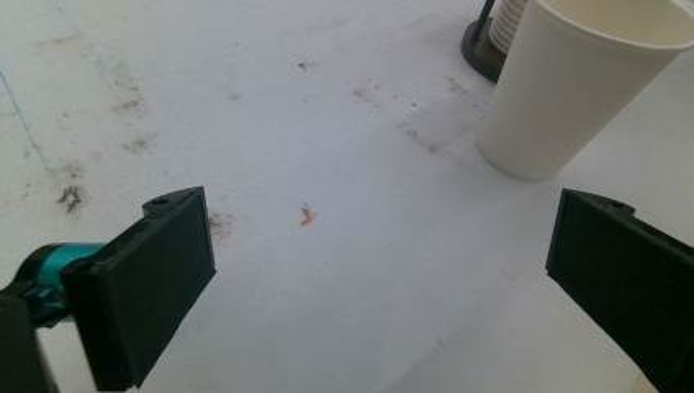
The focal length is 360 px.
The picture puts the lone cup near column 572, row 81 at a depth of 0.155 meters.
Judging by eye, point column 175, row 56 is 0.258 meters from the camera.
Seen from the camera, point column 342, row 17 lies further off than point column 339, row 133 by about 0.098 meters.
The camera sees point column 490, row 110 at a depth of 0.207 meters.
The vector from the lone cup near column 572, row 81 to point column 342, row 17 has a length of 0.224 meters.
